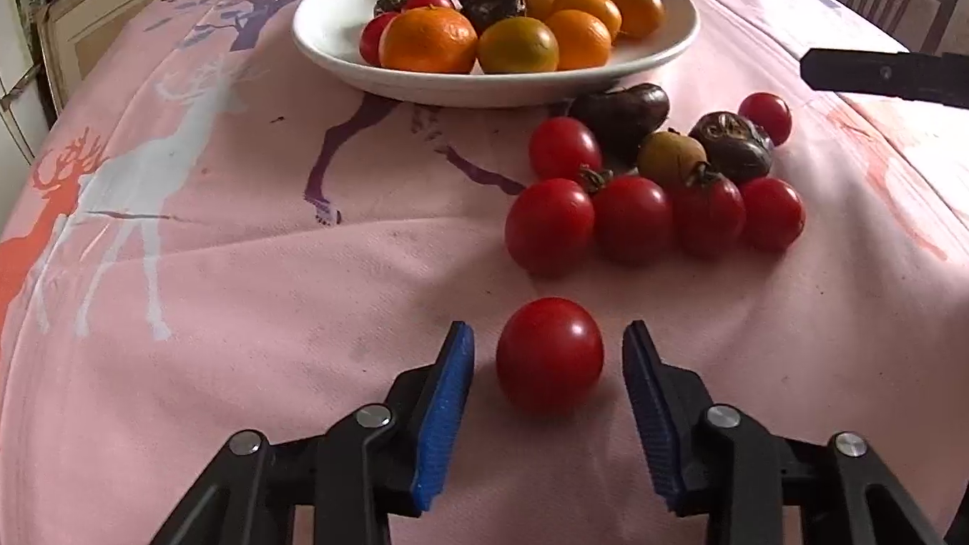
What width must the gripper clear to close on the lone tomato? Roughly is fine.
about 3 centimeters

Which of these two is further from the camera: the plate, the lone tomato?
the plate

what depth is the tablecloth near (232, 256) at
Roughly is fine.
about 14 centimeters

